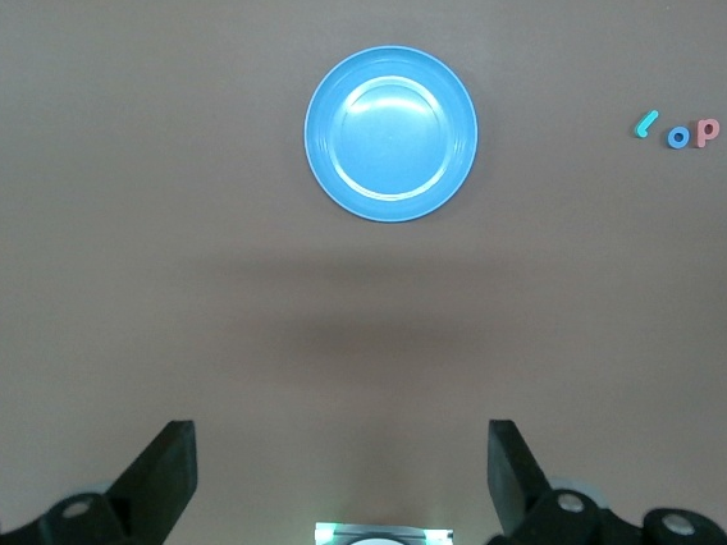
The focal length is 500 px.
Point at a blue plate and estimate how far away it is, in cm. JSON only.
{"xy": [389, 134], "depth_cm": 58.2}
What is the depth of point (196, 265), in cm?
62.3
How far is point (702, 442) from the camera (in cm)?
66.3
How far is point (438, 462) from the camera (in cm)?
67.3
